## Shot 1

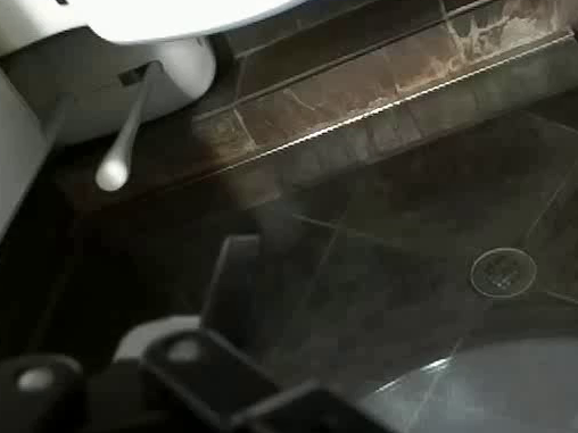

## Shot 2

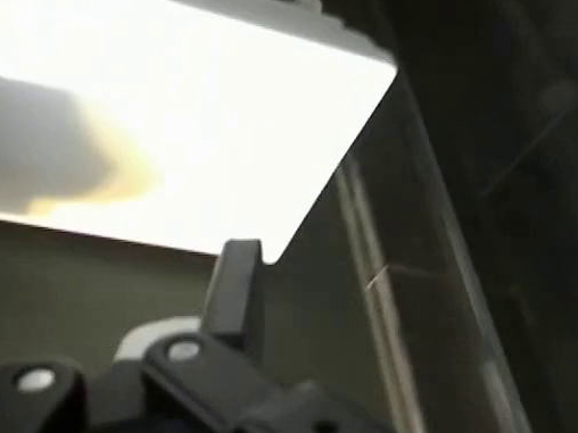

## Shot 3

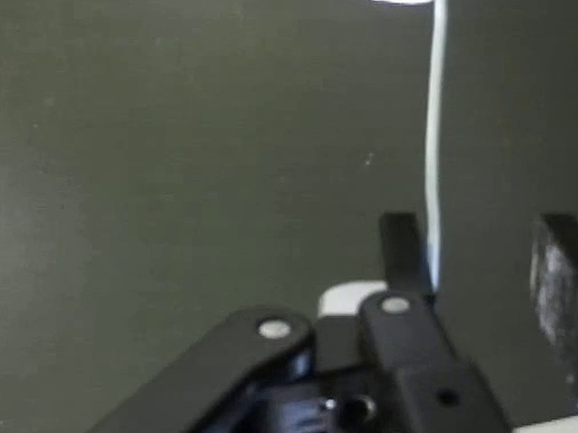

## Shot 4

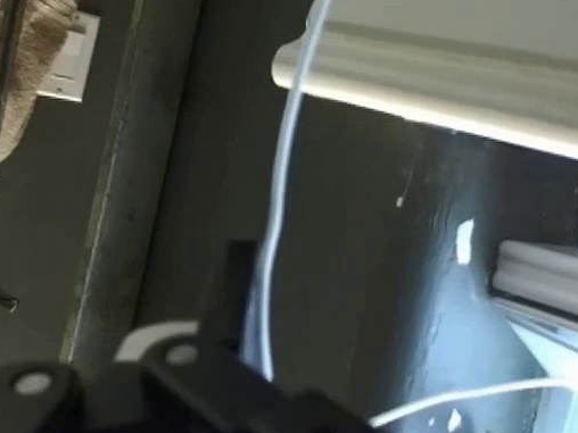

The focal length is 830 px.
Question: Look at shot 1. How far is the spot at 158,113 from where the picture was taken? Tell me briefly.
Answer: Roughly 1102 mm.

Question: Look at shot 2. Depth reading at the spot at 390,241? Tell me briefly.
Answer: 785 mm, roughly.

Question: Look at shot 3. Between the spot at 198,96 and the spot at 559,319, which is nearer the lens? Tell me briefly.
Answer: Should be the spot at 559,319.

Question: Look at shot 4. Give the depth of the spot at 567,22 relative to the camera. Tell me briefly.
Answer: Looks like 198 mm.

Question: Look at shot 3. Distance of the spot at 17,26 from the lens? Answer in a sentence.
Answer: The spot at 17,26 sits about 323 mm away.

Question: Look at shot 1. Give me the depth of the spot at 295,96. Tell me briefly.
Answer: Roughly 1109 mm.

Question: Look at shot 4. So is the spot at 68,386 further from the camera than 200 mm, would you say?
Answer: No.

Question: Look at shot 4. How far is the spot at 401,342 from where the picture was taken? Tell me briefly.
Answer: 249 mm.

